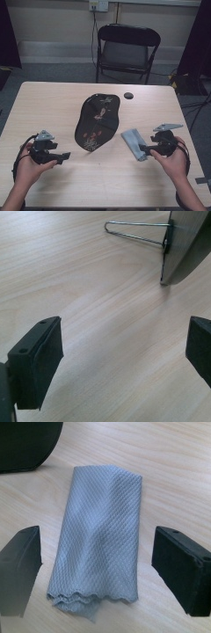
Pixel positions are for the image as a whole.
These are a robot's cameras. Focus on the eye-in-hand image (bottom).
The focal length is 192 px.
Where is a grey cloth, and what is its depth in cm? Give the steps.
Location: (101, 537)
Endpoints: (87, 617), (119, 467)
Apparent size = sqrt((119 - 87)**2 + (617 - 467)**2) = 153 px
Physical size ~ 13.9 cm
Depth = focal length * physical size / apparent size = 192 * 13.9 / 153 = 17.4 cm
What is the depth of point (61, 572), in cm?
15.2
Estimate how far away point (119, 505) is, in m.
0.18
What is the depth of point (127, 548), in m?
0.16
